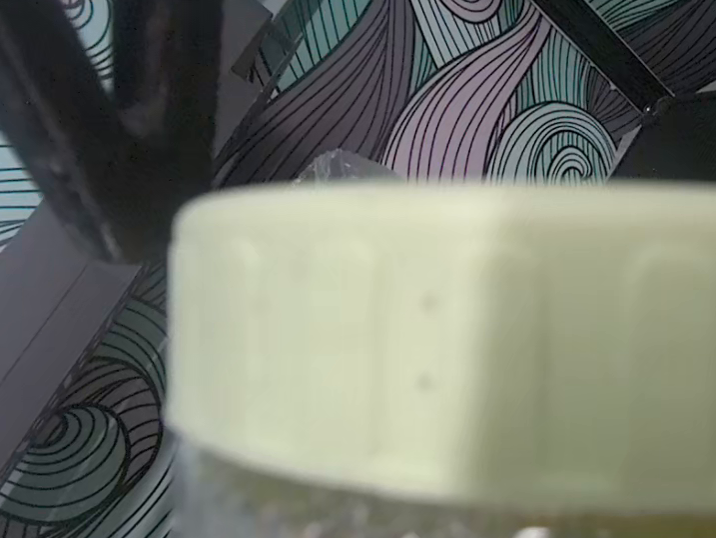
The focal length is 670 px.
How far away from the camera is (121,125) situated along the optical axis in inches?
3.25

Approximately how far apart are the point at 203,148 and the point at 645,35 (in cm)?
78.2

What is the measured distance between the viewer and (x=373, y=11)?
707 mm

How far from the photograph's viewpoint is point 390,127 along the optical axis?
0.69m

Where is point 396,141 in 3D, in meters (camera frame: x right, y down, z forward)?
(0.045, -0.117, 0.693)

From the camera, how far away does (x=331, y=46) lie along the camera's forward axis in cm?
68.7

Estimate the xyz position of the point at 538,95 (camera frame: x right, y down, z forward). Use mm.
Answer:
(207, -185, 755)

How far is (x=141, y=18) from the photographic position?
0.09 meters

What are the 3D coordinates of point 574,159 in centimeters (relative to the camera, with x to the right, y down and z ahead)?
(25.2, -12.1, 75.9)

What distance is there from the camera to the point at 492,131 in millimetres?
729

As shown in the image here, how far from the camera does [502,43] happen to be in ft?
2.46

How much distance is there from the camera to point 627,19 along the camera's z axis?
0.75 m

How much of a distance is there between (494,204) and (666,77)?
0.84 meters

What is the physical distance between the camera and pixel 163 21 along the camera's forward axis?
87 millimetres
